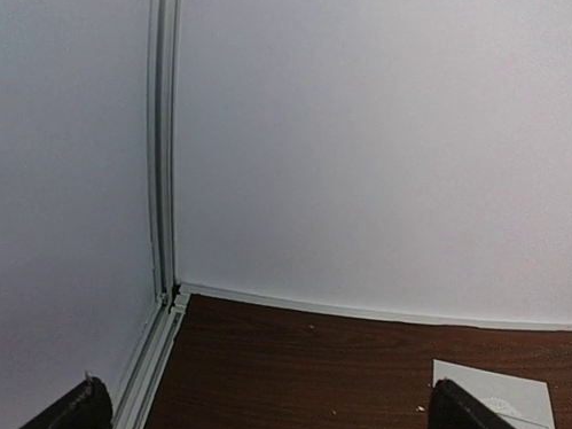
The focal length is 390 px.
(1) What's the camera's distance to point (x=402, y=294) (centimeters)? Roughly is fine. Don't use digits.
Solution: Sixty-four centimetres
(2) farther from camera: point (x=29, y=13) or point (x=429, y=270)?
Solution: Point (x=429, y=270)
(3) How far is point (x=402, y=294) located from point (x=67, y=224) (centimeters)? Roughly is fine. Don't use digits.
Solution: Fifty-three centimetres
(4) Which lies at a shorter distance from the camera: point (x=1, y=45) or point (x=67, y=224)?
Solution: Point (x=1, y=45)
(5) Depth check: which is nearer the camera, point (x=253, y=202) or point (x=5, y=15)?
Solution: Point (x=5, y=15)
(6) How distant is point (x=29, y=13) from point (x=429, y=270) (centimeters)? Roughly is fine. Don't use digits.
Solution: Sixty-three centimetres
